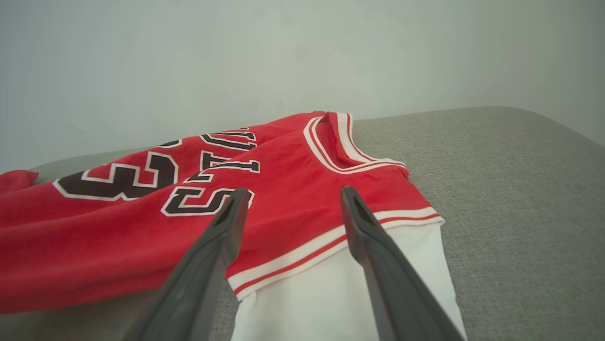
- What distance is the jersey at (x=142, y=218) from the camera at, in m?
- 0.168 meters.
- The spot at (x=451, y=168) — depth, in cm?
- 23.4 centimeters.
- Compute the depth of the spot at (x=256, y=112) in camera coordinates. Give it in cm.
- 53.6 centimeters.
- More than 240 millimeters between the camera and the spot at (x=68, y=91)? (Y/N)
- Y.
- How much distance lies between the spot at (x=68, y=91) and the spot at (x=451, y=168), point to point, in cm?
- 81.0 centimeters.
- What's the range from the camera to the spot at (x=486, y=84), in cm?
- 45.9 centimeters.
